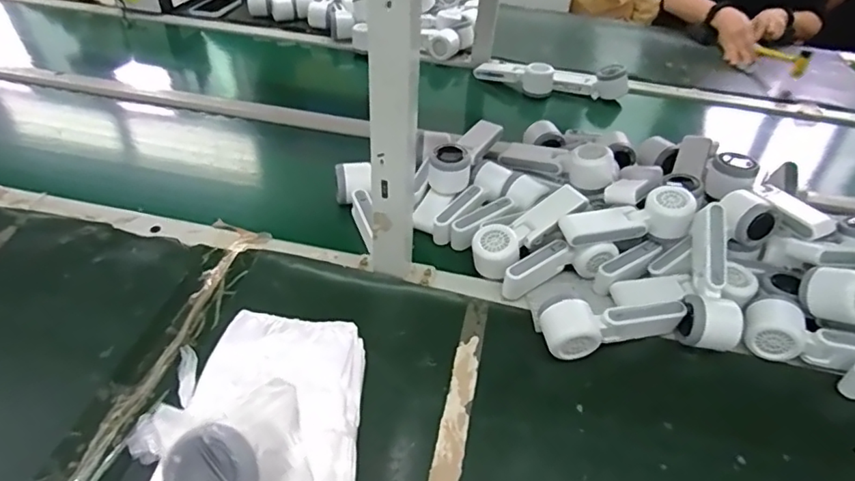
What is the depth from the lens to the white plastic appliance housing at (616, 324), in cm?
60.3
